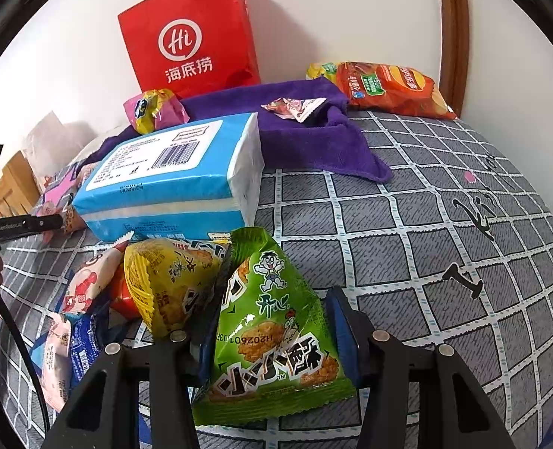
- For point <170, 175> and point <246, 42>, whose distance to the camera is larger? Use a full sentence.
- In this photo, of point <170, 175> and point <246, 42>, the more distant one is point <246, 42>.
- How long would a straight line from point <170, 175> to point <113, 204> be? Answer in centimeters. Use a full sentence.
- The distance from point <170, 175> to point <113, 204> is 6.1 cm.
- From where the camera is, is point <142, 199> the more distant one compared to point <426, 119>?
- no
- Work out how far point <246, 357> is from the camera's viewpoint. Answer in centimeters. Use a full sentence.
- Point <246, 357> has a depth from the camera of 7.4 cm.
